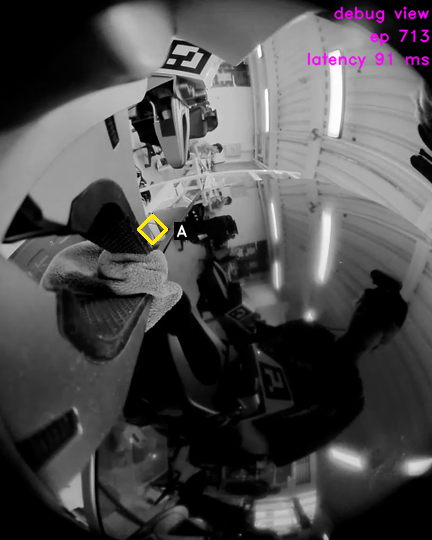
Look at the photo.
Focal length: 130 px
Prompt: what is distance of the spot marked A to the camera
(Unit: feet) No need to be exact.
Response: 3 feet.

